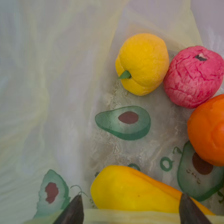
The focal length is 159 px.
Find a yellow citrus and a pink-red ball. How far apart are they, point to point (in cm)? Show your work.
Yellow citrus: at (141, 63), depth: about 17.1 cm
Pink-red ball: at (193, 76), depth: about 17.4 cm
Gap in the image plane: about 5.9 cm
Depth gap = 17.4 - 17.1 = 0.3 cm
Straight-line distance = sqrt(gap in the image plane^2 + depth gap^2) = sqrt(5.9^2 + 0.3^2) = 5.9 cm
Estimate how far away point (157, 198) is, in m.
0.125
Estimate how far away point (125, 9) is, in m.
0.285
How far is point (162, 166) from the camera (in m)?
0.181
